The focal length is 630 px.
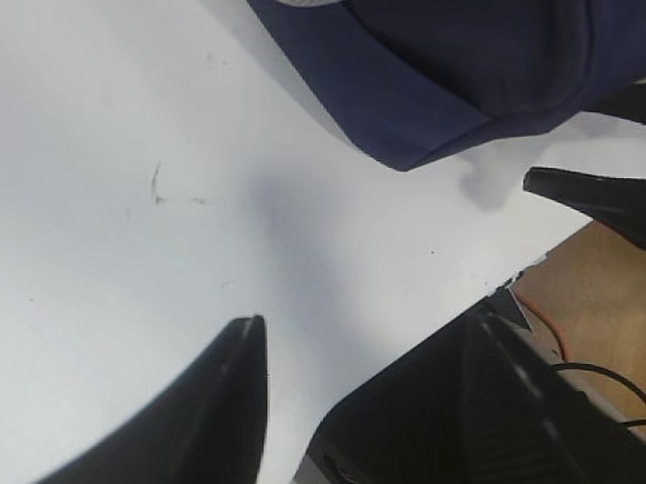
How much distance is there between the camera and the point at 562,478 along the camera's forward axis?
0.071 m

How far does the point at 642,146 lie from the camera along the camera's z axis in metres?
0.410

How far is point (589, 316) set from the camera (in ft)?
4.125

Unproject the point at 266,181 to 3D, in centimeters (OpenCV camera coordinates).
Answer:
(-3.1, -3.4, 35.4)

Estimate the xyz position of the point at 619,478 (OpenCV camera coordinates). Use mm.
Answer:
(32, 25, 69)

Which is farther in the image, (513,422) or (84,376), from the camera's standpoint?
(84,376)

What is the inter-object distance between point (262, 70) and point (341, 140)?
0.059 meters

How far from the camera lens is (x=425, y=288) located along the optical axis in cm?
38.3

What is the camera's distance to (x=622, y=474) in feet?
0.230

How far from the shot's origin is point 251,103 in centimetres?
34.8

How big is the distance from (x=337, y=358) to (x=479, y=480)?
262 mm

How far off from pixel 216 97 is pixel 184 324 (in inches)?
4.88

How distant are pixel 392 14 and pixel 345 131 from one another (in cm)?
10.6

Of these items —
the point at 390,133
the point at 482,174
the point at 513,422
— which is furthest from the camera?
the point at 482,174

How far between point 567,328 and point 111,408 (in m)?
1.078

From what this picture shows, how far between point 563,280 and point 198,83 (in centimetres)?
105.3

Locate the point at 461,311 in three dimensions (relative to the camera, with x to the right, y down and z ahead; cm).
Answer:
(8.5, 4.3, 39.0)

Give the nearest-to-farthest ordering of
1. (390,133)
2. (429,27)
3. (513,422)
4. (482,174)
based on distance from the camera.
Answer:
(513,422)
(429,27)
(390,133)
(482,174)

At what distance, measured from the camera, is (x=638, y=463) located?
0.072 metres

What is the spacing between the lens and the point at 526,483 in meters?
0.085

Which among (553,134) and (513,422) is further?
(553,134)

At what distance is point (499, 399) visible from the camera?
0.315 feet

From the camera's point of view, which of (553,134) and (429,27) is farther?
(553,134)
